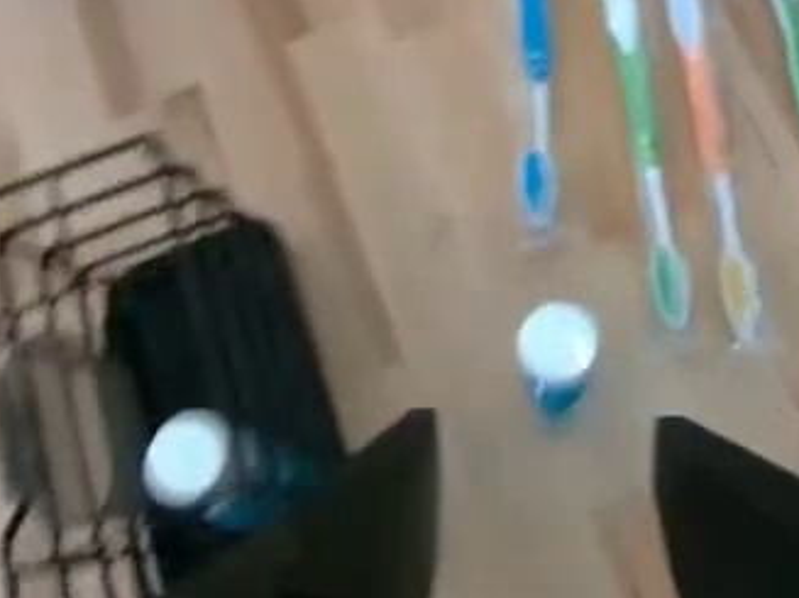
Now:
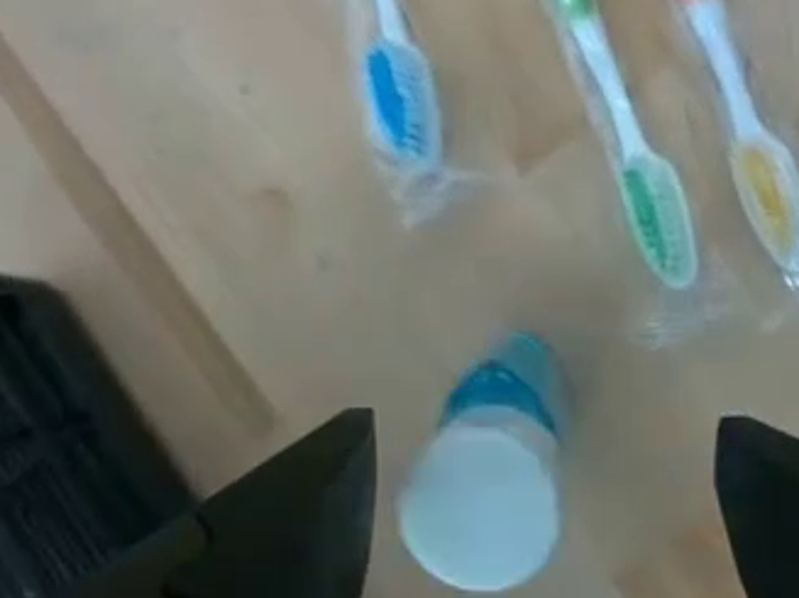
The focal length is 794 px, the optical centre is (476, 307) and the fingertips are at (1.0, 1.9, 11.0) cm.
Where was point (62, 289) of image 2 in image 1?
[291, 249]
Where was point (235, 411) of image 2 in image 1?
[378, 351]
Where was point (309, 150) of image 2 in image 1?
[473, 198]
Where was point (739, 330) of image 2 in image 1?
[703, 363]
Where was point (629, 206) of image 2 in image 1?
[654, 275]
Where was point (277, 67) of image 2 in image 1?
[467, 149]
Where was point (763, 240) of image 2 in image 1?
[728, 313]
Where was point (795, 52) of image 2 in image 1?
[768, 216]
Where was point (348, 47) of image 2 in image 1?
[513, 149]
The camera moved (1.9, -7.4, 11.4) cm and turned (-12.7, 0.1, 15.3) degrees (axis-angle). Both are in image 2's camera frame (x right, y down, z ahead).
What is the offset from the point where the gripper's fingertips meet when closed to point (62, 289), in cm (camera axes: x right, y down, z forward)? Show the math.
In image 1: (291, 249)
Lens distortion: small
Without the rotation = (291, 249) rotated by (12.7, -0.1, -15.3) degrees = (250, 122)
Parallax in x = 250 − 62 = 188 px
Pixels from centre = 250 − 476 = -226 px
Depth = (focal length × move right − pixels from centre × move ahead) / parallax = (794 × 1.9 − (-226) × 11.4) / 188 = (1508.6 − (-2576.4)) / 188 = 4085 / 188 = 21.7 cm
Right of the camera = (x − centre x) × depth / focal length = (62 − 476) × 21.7 / 794 = -11.3 cm
Down from the camera = (y − centre y) × depth / focal length = (289 − 307) × 21.7 / 794 = -0.5 cm
From the fingertips = (right, down, depth) − fingertips = (-11.3, -0.5, 21.7) − (1.0, 1.9, 11.0) = (-12.3, -2.4, 10.7) cm
Between the fingers? no
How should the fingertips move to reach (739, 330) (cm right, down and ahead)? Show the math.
In image 1: (703, 363)
Lens distortion: small
Without the rotation = (703, 363) rotated by (12.7, -0.1, -15.3) degrees = (689, 125)
Parallax in y = 125 − 330 = -205 px
Pixels from centre = 125 − 307 = -182 px
Depth = (focal length × move down − pixels from centre × move ahead) / parallax = (794 × (-7.4) − (-182) × 11.4) / (-205) = (-5875.6 − (-2074.8)) / (-205) = -3800.8 / (-205) = 18.5 cm
Right of the camera = (x − centre x) × depth / focal length = (739 − 476) × 18.5 / 794 = 6.1 cm
Down from the camera = (y − centre y) × depth / focal length = (330 − 307) × 18.5 / 794 = 0.5 cm
From the fingertips = (right, down, depth) − fingertips = (6.1, 0.5, 18.5) − (1.0, 1.9, 11.0) = (5.1, -1.4, 7.5) cm
Between the fingers? no
